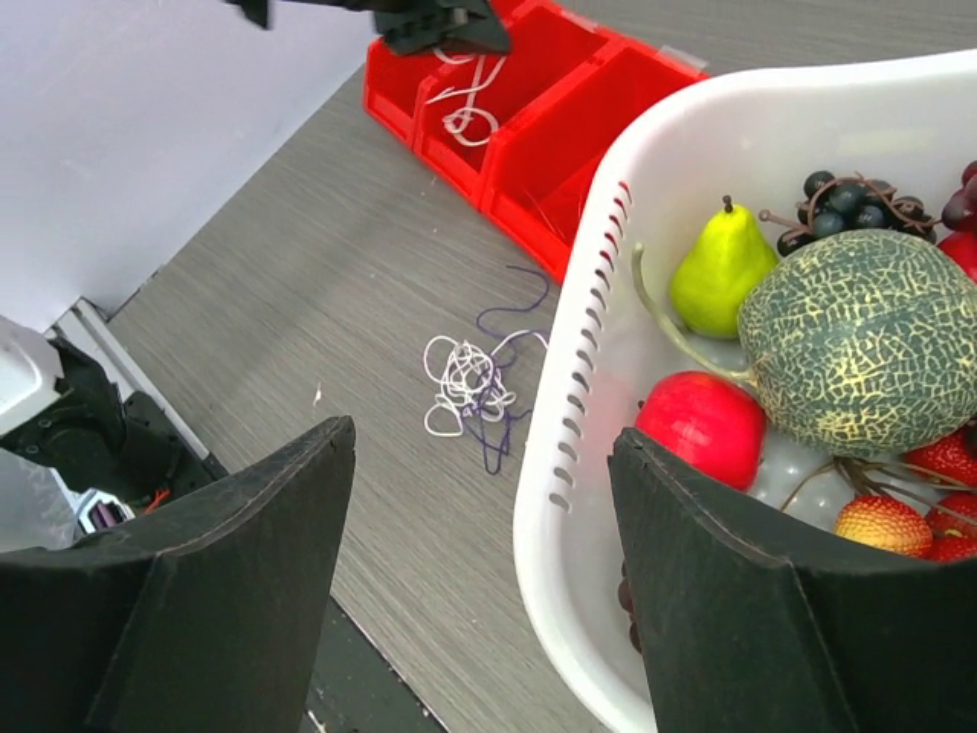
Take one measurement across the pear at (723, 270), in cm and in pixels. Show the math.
Real size ≈ 8.1 cm
Opposite edges: (691, 330), (754, 216)
Size in pixels = √((754 − 691)² + (330 − 216)²) = 130 px
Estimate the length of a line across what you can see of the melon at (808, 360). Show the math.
Real size ≈ 10.2 cm
Opposite edges: (802, 249), (814, 447)
Size in pixels = √((814 − 802)² + (447 − 249)²) = 198 px
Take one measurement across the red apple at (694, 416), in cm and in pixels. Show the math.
Real size ≈ 6.5 cm
Opposite edges: (649, 394), (761, 450)
Size in pixels = √((761 − 649)² + (450 − 394)²) = 125 px
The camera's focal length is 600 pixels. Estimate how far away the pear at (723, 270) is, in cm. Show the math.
Distance from the camera = focal length × real size ÷ size in pixels = 600 × 8.1 ÷ 130 = 37.4 cm
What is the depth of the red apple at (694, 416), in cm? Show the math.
Distance from the camera = focal length × real size ÷ size in pixels = 600 × 6.5 ÷ 125 = 31.2 cm
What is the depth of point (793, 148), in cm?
35.3
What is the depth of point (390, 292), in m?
0.545
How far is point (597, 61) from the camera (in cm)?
47.7
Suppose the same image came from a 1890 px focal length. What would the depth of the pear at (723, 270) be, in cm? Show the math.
Distance from the camera = focal length × real size ÷ size in pixels = 1890 × 8.1 ÷ 130 = 117.8 cm
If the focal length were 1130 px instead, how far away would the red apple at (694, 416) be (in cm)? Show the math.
Distance from the camera = focal length × real size ÷ size in pixels = 1130 × 6.5 ÷ 125 = 58.8 cm
